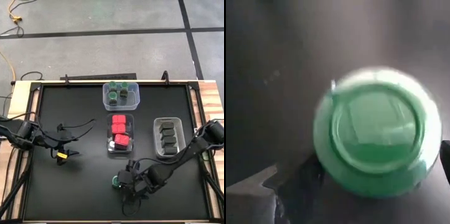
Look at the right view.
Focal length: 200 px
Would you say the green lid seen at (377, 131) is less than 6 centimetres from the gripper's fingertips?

Yes

